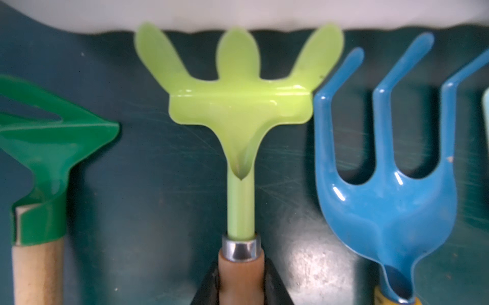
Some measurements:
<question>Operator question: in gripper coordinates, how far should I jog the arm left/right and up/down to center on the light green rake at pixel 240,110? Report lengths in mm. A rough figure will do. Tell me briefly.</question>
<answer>You'd move 1 millimeter left and 69 millimeters up.</answer>
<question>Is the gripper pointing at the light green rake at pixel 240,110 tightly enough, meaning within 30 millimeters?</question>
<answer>Nope.</answer>
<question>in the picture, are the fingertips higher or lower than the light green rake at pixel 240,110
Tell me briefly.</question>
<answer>In the picture, the fingertips appear lower than the light green rake at pixel 240,110.</answer>
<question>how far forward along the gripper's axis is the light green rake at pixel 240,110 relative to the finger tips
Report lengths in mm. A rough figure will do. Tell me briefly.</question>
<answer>Still 25 millimeters.</answer>
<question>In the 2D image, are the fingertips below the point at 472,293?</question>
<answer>Nope.</answer>
